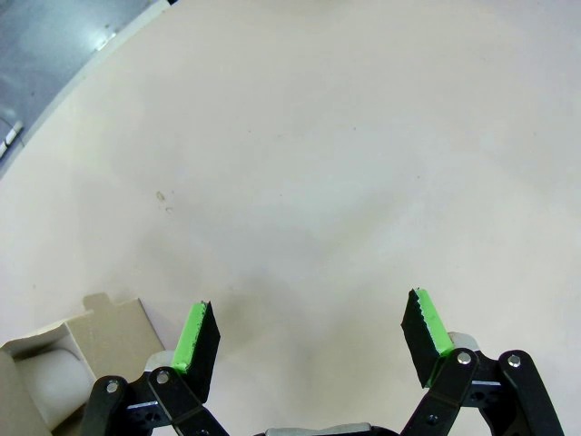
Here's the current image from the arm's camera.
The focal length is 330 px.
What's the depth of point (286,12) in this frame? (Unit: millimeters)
It's roughly 252 millimeters from the lens.
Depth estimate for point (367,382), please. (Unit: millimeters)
Maybe 224 millimeters.
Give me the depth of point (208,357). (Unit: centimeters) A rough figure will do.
Estimated at 12 centimeters.
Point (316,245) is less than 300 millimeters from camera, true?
yes
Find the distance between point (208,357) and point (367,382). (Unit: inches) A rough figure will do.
Approximately 6 inches.
